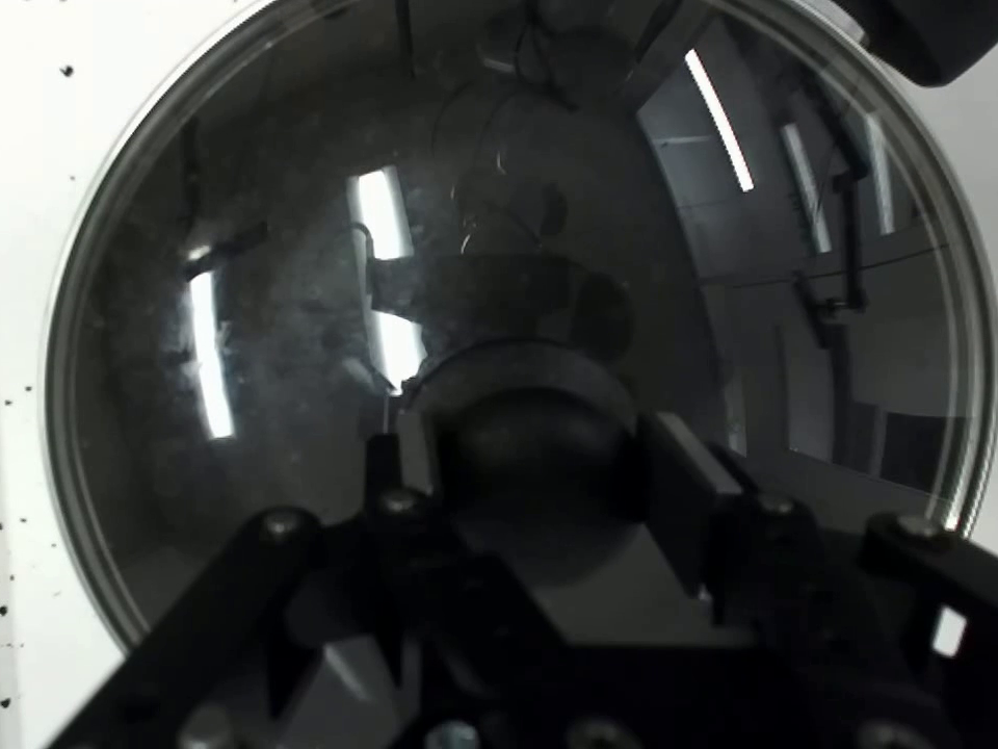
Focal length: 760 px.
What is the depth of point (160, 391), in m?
0.21
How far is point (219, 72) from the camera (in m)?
0.20
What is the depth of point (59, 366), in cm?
19.8
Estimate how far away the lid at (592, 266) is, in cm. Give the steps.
Real size ≈ 23.6 cm
Edge pixels: (51, 344), (965, 213)
Size in pixels = √((965 − 51)² + (344 − 213)²) = 923 px
Distance = focal length × real size / size in pixels = 760 × 23.6 / 923 = 19.4 cm
